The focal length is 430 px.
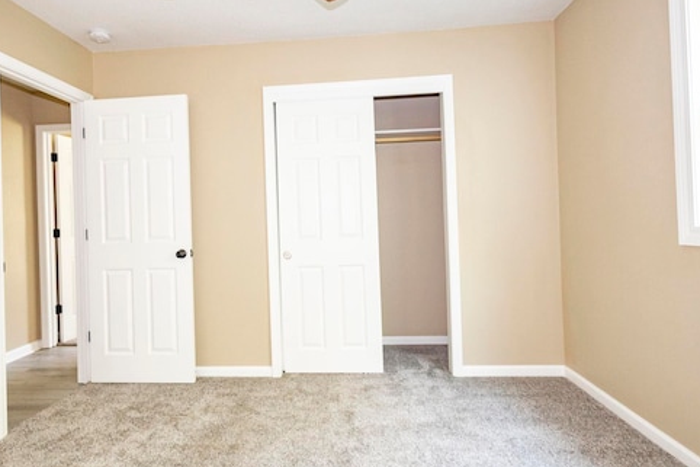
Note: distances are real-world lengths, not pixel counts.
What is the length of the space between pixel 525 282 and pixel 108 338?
121 inches

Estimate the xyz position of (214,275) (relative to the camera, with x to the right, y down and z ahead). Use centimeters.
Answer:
(-105, 32, 323)

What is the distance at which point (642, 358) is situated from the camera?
2.37 meters

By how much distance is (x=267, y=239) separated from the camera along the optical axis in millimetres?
3199

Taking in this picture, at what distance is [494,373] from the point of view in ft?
10.6

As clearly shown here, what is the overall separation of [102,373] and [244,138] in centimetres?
203

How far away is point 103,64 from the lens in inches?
126

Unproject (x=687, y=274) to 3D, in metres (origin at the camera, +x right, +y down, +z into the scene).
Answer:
(1.46, 0.17, 2.02)

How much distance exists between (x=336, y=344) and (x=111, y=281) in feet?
5.70

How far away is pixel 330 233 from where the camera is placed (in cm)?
325

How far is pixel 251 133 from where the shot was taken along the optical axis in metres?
3.19

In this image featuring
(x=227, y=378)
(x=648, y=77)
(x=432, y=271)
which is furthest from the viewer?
(x=432, y=271)

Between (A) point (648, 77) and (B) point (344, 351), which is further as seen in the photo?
(B) point (344, 351)

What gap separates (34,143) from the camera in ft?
13.0

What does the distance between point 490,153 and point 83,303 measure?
3.20 metres

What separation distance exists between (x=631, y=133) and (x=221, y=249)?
8.75 feet

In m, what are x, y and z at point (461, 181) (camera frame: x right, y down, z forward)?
(0.79, -0.39, 3.20)

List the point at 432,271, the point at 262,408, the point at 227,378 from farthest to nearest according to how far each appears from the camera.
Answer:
1. the point at 432,271
2. the point at 227,378
3. the point at 262,408

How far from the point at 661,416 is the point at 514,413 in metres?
0.68

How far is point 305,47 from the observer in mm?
3174

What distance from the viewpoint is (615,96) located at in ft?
8.07

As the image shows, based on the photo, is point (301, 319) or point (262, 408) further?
point (301, 319)

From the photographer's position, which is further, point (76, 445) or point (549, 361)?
point (549, 361)
